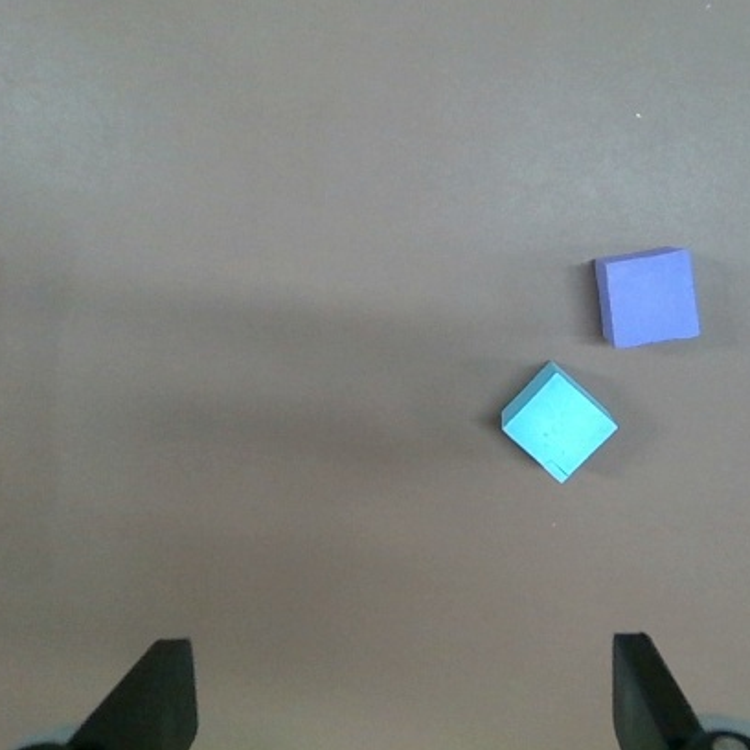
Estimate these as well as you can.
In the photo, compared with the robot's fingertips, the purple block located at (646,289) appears higher.
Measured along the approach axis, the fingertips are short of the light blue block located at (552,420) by 35.5 centimeters.
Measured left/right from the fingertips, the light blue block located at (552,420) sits 8.6 centimeters to the right.
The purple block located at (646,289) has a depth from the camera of 49.3 centimeters.
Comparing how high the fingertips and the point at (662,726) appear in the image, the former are higher.
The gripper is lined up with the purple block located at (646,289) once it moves 14.8 centimeters to the right and 8.7 centimeters up.
